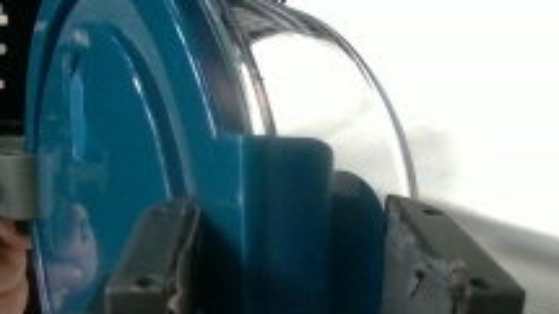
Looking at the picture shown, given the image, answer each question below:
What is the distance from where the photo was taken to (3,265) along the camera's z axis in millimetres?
270

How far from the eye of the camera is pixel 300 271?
0.304ft

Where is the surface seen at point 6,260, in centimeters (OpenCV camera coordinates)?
(-13.8, 5.2, 27.2)

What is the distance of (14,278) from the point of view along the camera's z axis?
10.89 inches

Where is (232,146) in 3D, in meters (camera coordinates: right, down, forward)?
(-0.008, -0.002, 0.094)

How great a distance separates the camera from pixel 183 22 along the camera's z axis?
108mm

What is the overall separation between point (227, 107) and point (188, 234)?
0.082ft

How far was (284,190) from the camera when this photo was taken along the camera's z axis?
9.3 cm

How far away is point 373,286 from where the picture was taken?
0.11 m

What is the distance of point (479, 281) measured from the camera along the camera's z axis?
0.247 feet

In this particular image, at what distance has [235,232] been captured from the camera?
0.303ft

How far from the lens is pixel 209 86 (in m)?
0.10

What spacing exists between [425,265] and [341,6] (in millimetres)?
281

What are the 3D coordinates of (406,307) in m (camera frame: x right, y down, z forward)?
(0.020, 0.024, 0.090)
